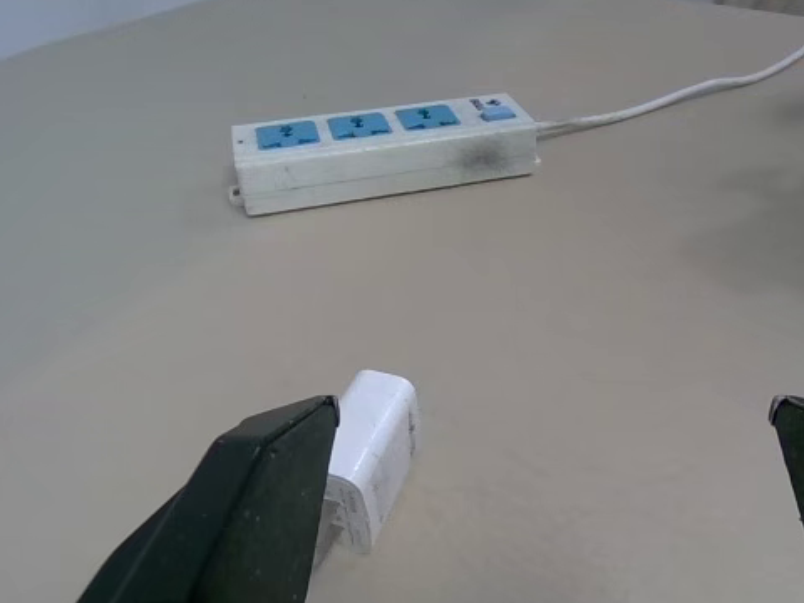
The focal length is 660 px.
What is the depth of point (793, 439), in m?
0.098
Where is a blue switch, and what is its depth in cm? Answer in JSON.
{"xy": [494, 114], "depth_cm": 39.3}
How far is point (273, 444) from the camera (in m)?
0.077
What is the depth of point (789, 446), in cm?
9.9
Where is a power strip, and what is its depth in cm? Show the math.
Pixel: (312, 161)
Opposite edges: (236, 172), (536, 129)
Size in the image = √((536 - 236)² + (172 - 129)²) = 303 px
Actual size ≈ 17.1 cm
Distance = focal length · actual size / size in the image = 660 · 17.1 / 303 = 37.2 cm
